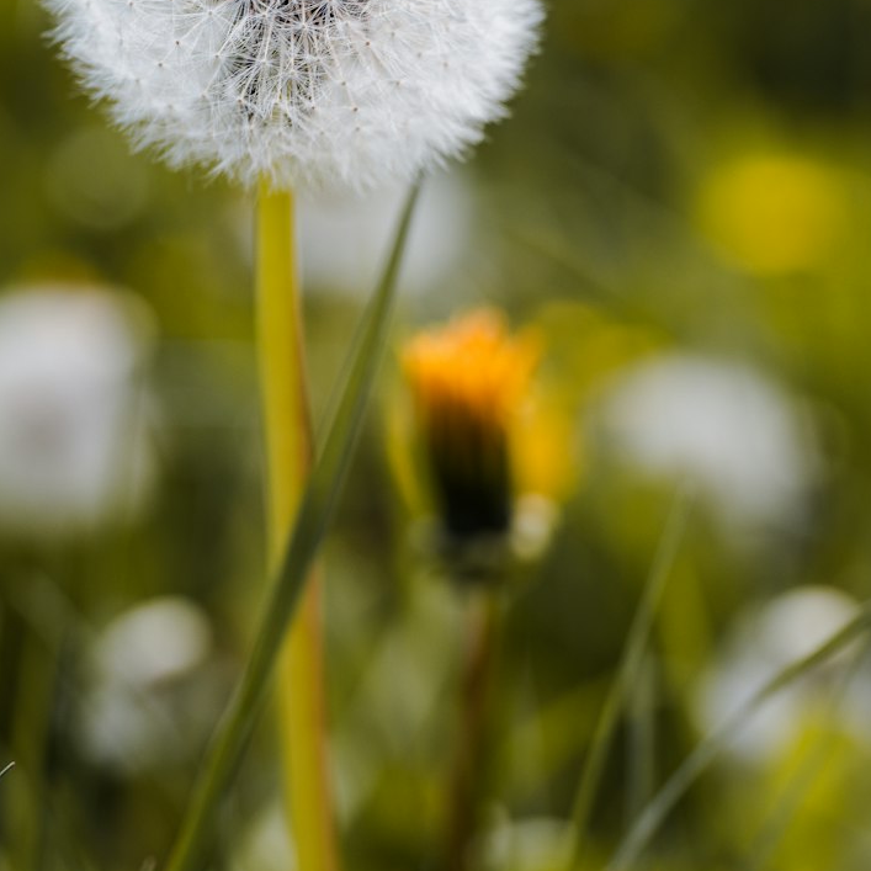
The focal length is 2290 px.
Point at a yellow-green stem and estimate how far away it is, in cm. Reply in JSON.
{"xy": [308, 758], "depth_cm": 19.8}
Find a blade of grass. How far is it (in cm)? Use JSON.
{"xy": [279, 606], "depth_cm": 18.7}
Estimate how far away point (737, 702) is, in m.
0.318
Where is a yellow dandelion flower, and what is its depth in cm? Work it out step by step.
Location: (486, 439)
Edges: (467, 313), (505, 563)
Apparent span = sqrt((505 - 467)^2 + (563 - 313)^2) = 253 px
Actual span: about 2.8 cm
Distance = focal length * actual span / apparent span = 2290 * 2.8 / 253 = 25.3 cm
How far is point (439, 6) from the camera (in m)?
0.190
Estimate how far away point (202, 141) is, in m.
0.184
